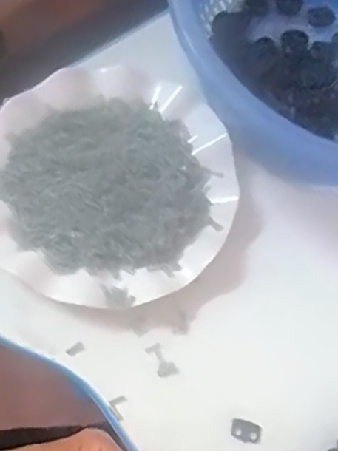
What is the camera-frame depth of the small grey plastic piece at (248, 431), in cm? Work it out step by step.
Opposite edges: (230, 427), (261, 435)
True span parallel to the image plane ≈ 2.1 cm
Span in the image = √((261 - 230)² + (435 - 427)²) = 32 px
Focal length ≈ 570 px
Depth = focal length · true span / span in the image = 570 · 2.1 / 32 = 37.4 cm
